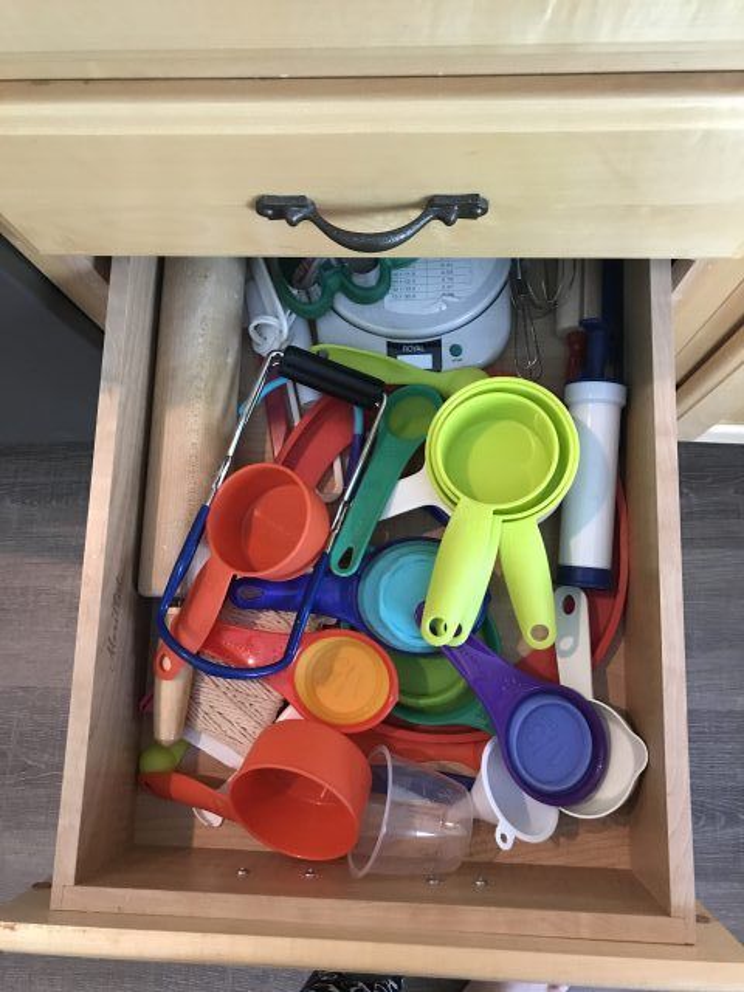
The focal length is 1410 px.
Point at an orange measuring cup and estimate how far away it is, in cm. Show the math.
Position in the image: (241, 546)
Opposite edges: (157, 738), (293, 471)
Size in the image = √((293 − 157)² + (738 − 471)²) = 300 px
Actual size ≈ 21.9 cm
Distance = focal length × actual size ÷ size in the image = 1410 × 21.9 ÷ 300 = 102.9 cm
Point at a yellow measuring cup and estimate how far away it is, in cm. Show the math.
Position in the image: (496, 504)
Opposite edges: (462, 640), (509, 380)
Size in the image = √((509 − 462)² + (640 − 380)²) = 264 px
Actual size ≈ 18.4 cm
Distance = focal length × actual size ÷ size in the image = 1410 × 18.4 ÷ 264 = 98.3 cm
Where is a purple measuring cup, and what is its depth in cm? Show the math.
Position in the image: (363, 594)
Opposite edges: (230, 597), (481, 609)
Size in the image = √((481 − 230)² + (609 − 597)²) = 251 px
Actual size ≈ 18.5 cm
Distance = focal length × actual size ÷ size in the image = 1410 × 18.5 ÷ 251 = 103.9 cm
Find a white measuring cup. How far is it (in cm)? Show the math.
Position in the image: (614, 723)
Opposite edges: (564, 586), (617, 806)
Size in the image = √((617 − 564)² + (806 − 586)²) = 226 px
Actual size ≈ 16.1 cm
Distance = focal length × actual size ÷ size in the image = 1410 × 16.1 ÷ 226 = 100.4 cm
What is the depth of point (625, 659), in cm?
104.0
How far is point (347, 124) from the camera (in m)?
0.78
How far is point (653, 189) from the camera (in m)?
0.83
